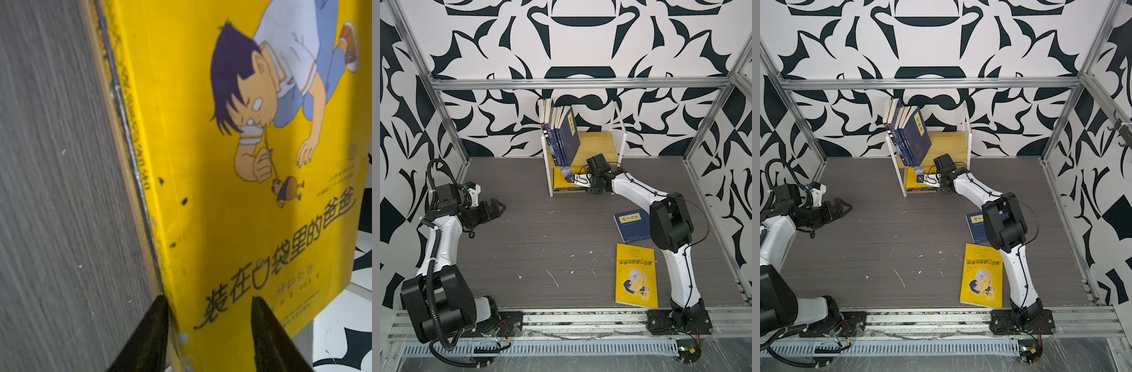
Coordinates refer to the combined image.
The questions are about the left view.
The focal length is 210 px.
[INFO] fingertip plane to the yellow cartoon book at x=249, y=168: 0.021 m
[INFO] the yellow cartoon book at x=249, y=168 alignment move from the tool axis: right: 0.017 m; up: 0.055 m
